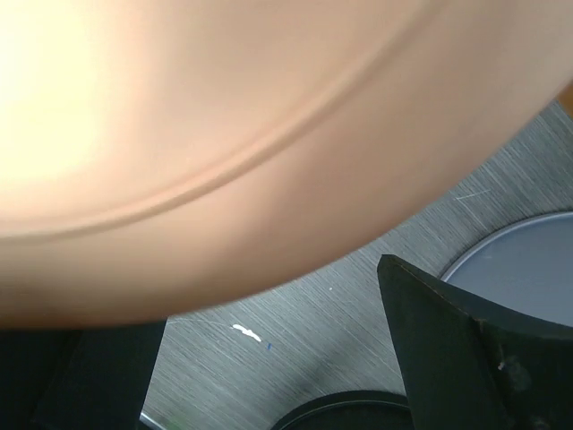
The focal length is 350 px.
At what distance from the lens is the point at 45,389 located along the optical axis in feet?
0.226

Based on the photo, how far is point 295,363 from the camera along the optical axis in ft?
1.146

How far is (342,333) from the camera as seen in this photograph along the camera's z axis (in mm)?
339

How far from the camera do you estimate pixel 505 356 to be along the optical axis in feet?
0.215

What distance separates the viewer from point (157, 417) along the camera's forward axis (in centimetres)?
37.3

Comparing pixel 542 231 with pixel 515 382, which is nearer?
pixel 515 382

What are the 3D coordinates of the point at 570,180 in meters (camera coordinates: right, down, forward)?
(0.243, -0.032, 0.293)

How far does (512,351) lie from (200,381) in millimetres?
350

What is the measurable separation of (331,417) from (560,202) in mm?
284

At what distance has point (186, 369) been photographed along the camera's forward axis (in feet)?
1.164

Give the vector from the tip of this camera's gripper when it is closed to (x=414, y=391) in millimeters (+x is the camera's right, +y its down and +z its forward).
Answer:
(44, 37, -39)

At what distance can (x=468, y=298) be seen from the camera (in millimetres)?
93

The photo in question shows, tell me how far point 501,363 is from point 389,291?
0.068 metres

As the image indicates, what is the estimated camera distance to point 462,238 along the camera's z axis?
310 mm

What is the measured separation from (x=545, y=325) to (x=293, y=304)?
0.270m

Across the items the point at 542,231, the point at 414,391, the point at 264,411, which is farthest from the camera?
the point at 264,411

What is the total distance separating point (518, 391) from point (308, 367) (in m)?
0.311

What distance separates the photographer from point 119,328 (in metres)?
0.100

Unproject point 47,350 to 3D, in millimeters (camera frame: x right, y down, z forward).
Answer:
(-47, 26, 69)

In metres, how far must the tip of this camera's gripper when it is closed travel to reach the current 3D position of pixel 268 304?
0.193

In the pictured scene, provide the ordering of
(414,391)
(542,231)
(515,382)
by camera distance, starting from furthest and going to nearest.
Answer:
(542,231), (414,391), (515,382)

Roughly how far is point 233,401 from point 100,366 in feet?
1.031

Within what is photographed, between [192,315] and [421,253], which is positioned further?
[192,315]

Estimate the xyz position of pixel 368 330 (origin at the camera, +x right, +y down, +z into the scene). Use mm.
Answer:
(83, 107, 337)

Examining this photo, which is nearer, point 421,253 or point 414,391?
point 414,391

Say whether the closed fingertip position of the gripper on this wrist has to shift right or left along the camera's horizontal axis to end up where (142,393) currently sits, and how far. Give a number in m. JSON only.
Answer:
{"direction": "left", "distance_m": 0.043}

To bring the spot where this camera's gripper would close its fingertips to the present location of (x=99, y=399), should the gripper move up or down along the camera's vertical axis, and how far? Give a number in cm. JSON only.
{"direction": "down", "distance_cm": 2.8}
